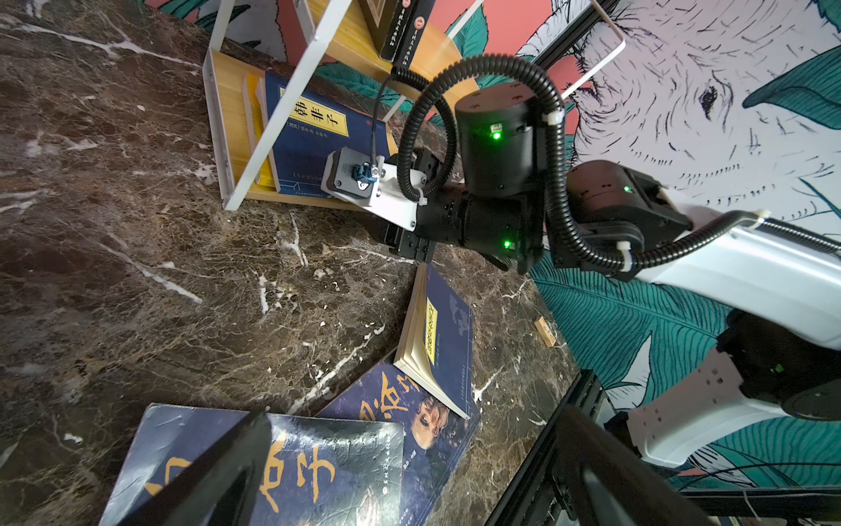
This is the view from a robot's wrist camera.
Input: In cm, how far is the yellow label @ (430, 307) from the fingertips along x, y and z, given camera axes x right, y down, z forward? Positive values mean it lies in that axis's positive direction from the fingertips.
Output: (2.9, 2.3, 33.8)
